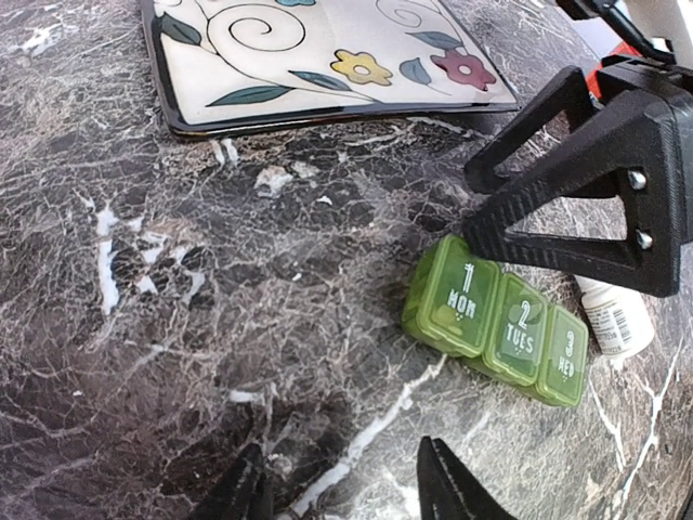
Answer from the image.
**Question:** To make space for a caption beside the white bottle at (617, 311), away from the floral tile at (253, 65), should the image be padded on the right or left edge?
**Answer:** right

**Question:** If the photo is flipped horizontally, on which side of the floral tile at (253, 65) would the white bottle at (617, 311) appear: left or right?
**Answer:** left

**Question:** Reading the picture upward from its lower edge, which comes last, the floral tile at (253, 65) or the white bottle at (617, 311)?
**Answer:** the floral tile

